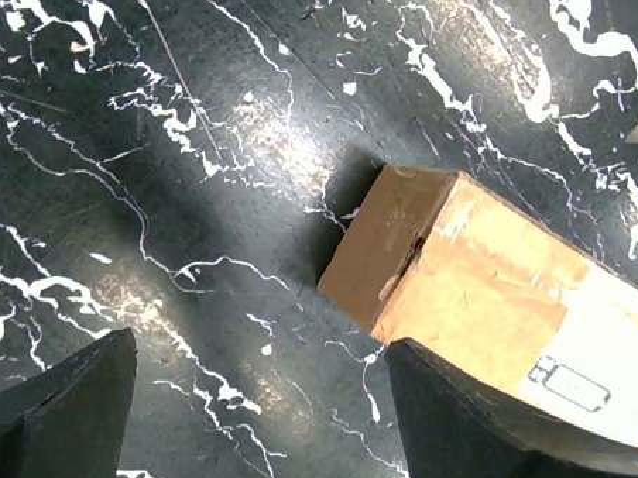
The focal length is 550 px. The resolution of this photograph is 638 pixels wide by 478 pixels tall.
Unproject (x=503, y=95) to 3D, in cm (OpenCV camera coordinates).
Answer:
(9.2, -7.2, 29.1)

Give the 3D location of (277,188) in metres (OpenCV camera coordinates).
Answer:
(-0.021, -0.025, 0.270)

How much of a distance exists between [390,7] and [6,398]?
0.790ft

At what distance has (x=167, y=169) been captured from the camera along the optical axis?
0.254 metres

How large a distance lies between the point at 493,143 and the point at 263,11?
5.24 inches

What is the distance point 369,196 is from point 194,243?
0.088 meters

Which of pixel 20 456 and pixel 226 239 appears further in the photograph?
pixel 226 239

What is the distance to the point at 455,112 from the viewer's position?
0.286 m

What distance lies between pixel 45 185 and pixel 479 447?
222mm

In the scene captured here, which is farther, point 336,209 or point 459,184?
point 336,209

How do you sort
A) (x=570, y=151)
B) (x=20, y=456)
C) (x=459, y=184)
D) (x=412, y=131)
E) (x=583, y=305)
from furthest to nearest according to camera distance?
(x=570, y=151), (x=412, y=131), (x=583, y=305), (x=459, y=184), (x=20, y=456)

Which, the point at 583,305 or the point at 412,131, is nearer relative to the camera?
the point at 583,305

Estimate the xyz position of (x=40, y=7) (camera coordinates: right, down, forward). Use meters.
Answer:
(-0.118, -0.098, 0.229)

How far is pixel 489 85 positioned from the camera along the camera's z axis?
28.8 centimetres

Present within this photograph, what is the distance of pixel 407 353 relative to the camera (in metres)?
0.133

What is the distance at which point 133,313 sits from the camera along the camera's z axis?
26.3 centimetres

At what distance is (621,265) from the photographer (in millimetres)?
330

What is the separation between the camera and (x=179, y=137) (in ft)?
0.831

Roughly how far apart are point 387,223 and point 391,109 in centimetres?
6.7

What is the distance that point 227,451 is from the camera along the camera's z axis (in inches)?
11.42

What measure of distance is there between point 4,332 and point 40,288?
28 mm

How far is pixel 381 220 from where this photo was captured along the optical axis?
0.812 feet

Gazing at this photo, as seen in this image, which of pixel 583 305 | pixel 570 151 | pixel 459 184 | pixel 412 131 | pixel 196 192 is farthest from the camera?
pixel 570 151
